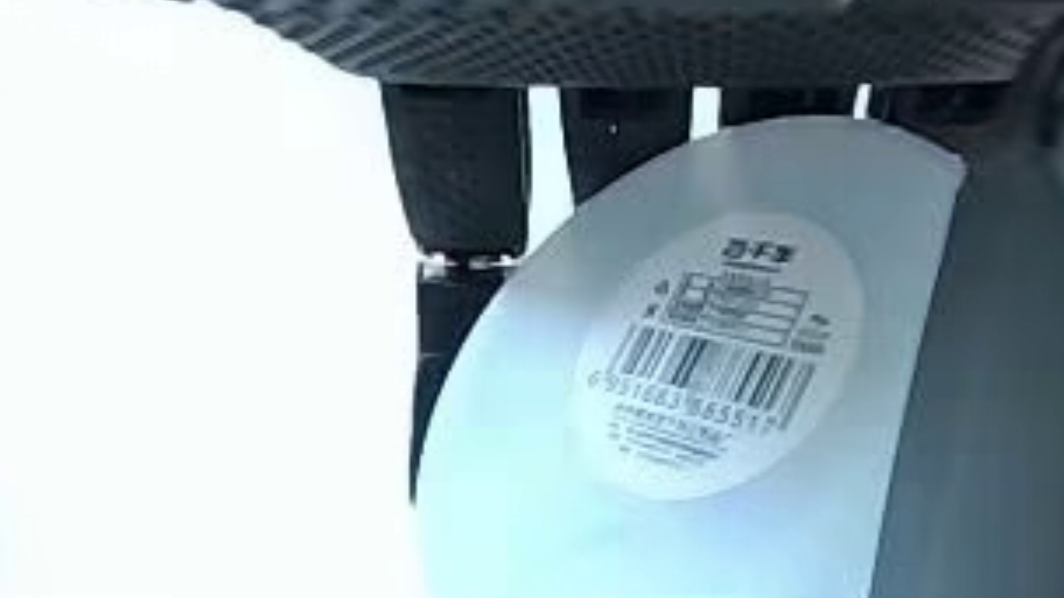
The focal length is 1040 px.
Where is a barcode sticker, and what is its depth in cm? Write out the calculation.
Pixel: (715, 358)
Opposite edges: (601, 474), (836, 239)
Apparent span = √((836 - 601)² + (474 - 239)²) = 332 px
Physical span ≈ 3.3 cm
Distance from the camera = focal length × physical span / apparent span = 1040 × 3.3 / 332 = 10.3 cm
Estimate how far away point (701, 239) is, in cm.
11.2
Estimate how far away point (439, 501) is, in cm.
11.8
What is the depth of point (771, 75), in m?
0.08
